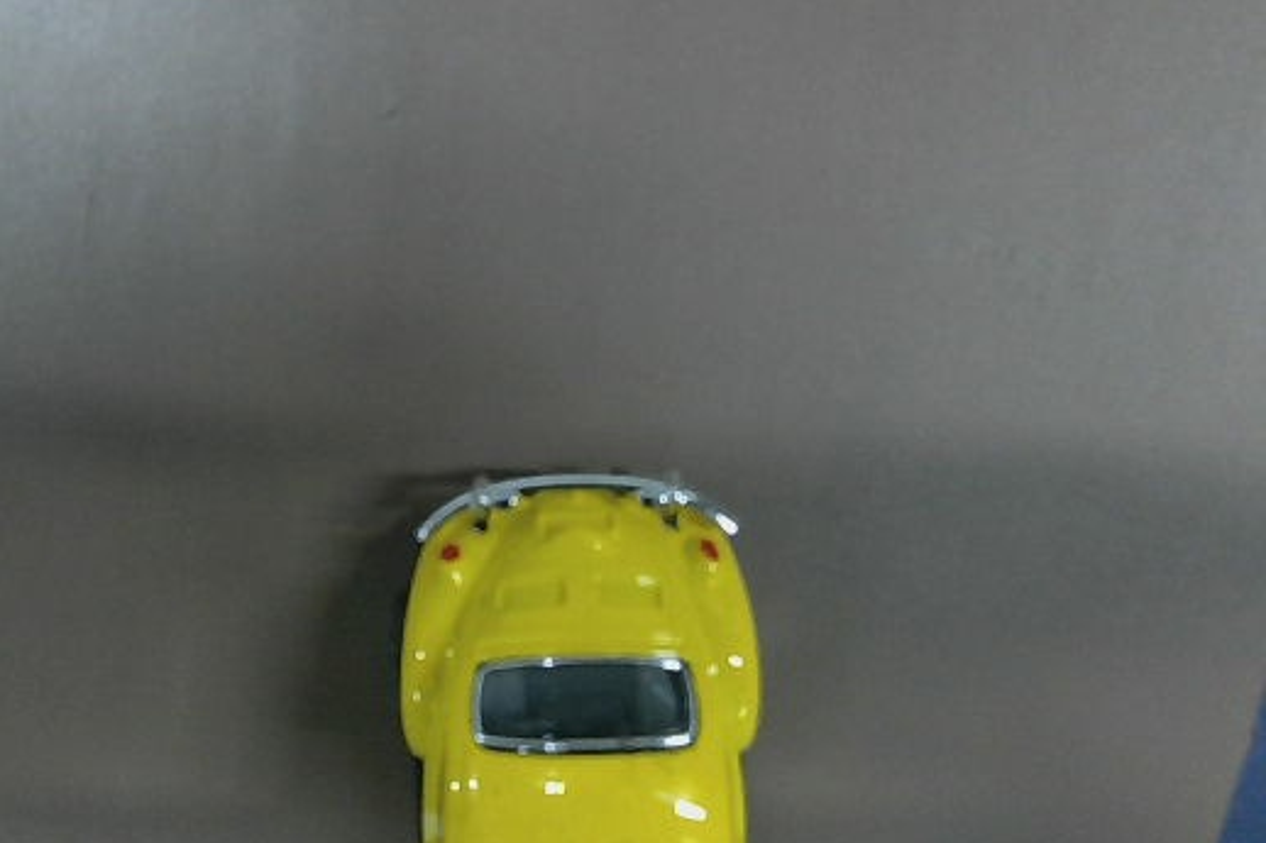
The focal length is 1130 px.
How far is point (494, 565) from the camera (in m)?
0.15
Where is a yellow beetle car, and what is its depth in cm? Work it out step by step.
Location: (578, 631)
Edge pixels: (424, 790), (744, 790)
Apparent span = 744 − 424 = 320 px
Actual span ≈ 4.1 cm
Depth = focal length × actual span ÷ apparent span = 1130 × 4.1 ÷ 320 = 14.5 cm
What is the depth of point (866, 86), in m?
0.15
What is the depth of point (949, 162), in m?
0.16
